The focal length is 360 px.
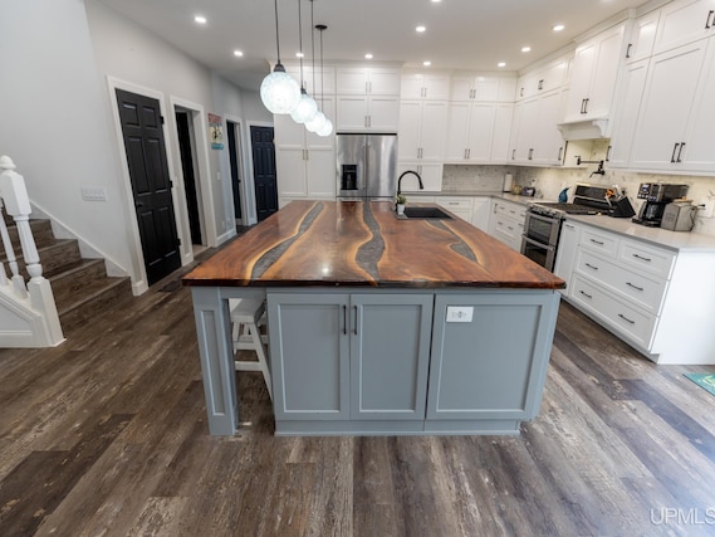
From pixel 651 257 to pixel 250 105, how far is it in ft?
23.1

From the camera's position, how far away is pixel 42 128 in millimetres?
3314

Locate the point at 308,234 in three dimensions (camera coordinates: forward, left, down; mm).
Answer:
(2411, 331, -230)

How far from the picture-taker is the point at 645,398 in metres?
2.22

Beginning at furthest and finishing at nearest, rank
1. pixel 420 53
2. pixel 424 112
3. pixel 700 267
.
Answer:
pixel 424 112 → pixel 420 53 → pixel 700 267

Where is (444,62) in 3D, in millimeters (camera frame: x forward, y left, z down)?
(4949, -1216, -2886)

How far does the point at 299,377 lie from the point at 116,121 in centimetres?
324

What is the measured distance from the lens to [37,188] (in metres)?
3.48

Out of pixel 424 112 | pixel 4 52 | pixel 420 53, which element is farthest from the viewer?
pixel 424 112

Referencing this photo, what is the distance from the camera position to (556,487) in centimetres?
160

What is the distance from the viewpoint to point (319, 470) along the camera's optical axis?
5.56 feet

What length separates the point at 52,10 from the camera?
3.05 m

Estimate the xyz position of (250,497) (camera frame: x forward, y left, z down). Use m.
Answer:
(1.56, 0.47, 1.00)

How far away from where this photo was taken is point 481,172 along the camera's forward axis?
19.6 feet

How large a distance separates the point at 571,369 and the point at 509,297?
1.37m

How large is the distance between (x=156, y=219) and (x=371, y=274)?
11.5 ft

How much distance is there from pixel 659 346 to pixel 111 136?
4.95 metres

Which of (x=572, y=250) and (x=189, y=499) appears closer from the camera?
(x=189, y=499)

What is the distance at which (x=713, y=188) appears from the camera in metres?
2.76

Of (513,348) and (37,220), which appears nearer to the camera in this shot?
(513,348)

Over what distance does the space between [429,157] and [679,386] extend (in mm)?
4249

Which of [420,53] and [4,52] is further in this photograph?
[420,53]

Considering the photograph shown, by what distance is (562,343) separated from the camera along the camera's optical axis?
9.41 ft
